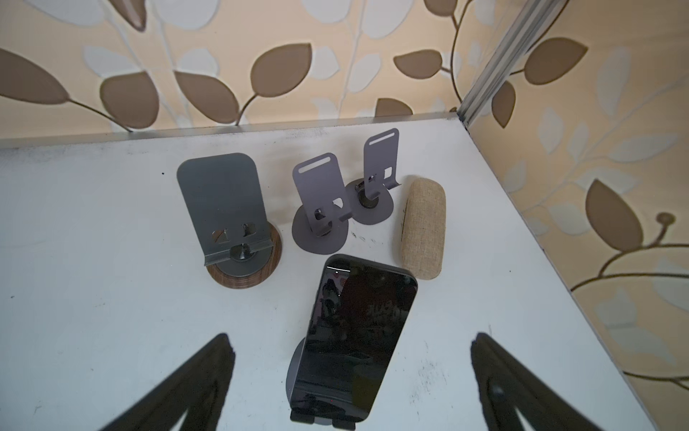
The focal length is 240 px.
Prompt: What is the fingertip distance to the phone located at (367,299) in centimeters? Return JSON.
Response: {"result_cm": 8.6}

